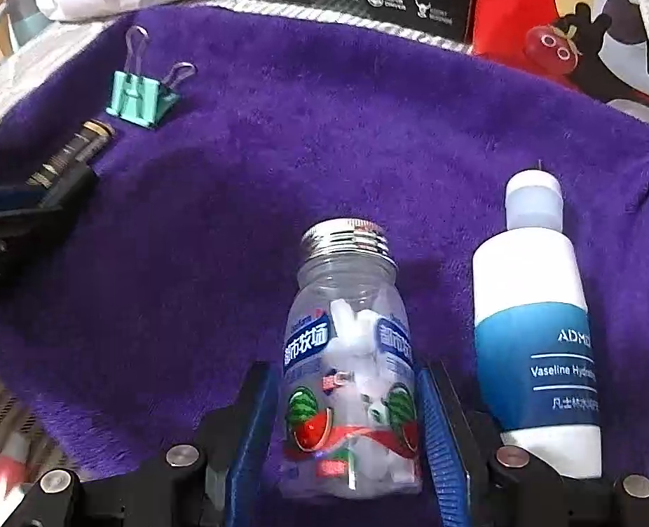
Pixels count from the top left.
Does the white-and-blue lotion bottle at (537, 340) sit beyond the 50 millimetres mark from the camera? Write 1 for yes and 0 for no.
1

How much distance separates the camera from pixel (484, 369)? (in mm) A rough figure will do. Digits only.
111

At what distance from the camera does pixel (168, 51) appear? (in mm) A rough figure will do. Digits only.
234

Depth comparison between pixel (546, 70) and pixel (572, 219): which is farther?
pixel (546, 70)

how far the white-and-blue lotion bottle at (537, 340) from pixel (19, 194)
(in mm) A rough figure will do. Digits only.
219

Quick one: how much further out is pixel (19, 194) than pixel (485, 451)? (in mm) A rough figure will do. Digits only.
90

